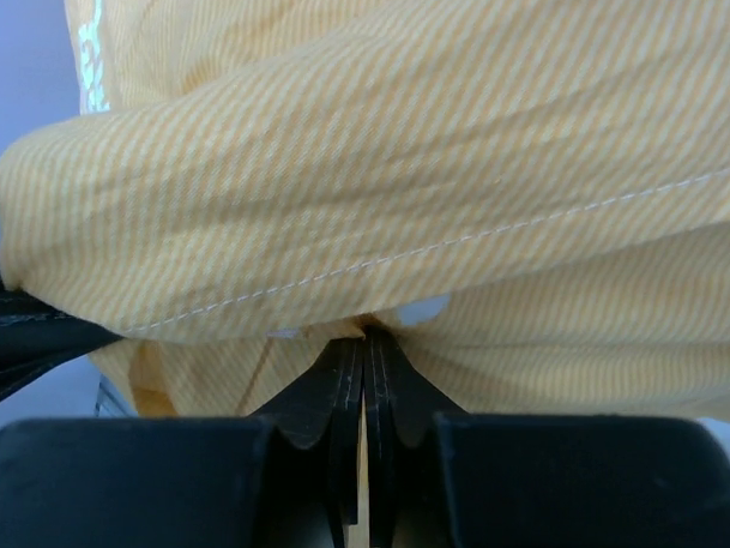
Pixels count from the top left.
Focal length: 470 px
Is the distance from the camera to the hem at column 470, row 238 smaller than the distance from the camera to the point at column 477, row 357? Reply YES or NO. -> YES.
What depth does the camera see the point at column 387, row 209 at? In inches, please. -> Its depth is about 3.5 inches.
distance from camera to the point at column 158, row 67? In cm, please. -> About 15.6 centimeters from the camera.
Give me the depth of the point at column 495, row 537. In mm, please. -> 27 millimeters.
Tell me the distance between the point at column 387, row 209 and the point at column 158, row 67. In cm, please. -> It comes to 11.5 centimeters.
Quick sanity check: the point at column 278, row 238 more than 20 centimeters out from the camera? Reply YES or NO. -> NO.
